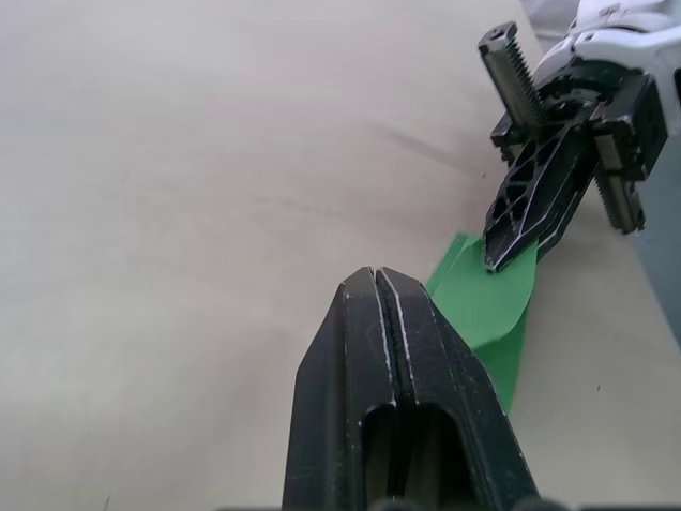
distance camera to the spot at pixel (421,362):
63mm
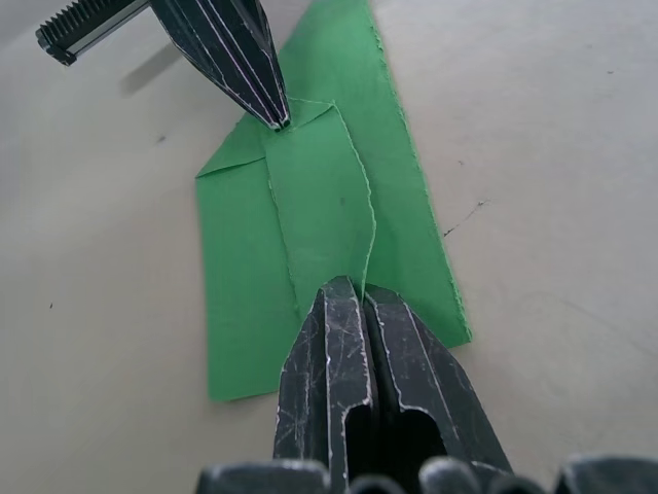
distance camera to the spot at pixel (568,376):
86mm
